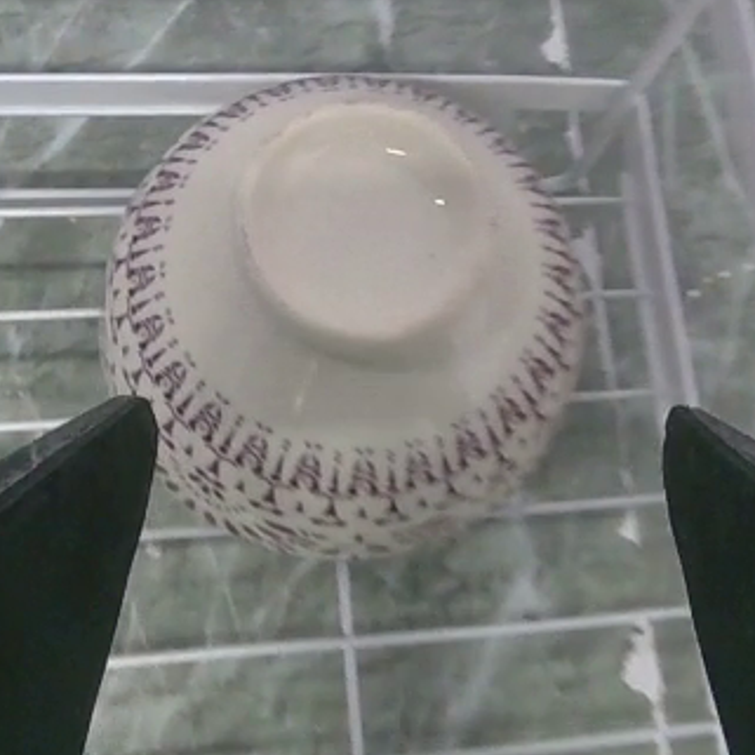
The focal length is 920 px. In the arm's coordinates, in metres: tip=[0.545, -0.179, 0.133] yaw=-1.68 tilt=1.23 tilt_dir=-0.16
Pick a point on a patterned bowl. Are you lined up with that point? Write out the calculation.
Patterned bowl: at (349, 311)
Where the gripper would land if lowered straight down: (403, 467)
Error right in the image ≈ -0.013 m
Error up in the image ≈ 0.024 m
Image right, in the arm's axes = (cos(yaw), sin(yaw)) = (cos(-1.68), sin(-1.68)) = (-0.109, -0.994)
Image up, in the arm's axes = (-sin(yaw), cos(yaw)) = (0.994, -0.109)
Move = error right × image right + error up × image up = -0.013 × (-0.109, -0.994) + 0.024 × (0.994, -0.109) = (0.025, 0.010) m
Goal = tip + move = (0.545, -0.179) + (0.025, 0.010) = (0.570, -0.169) m
Length of the move = √(0.025² + 0.010²) = 0.027 m
Lined up (within 0.02 m)? 0.027 ≥ 0.02, so no
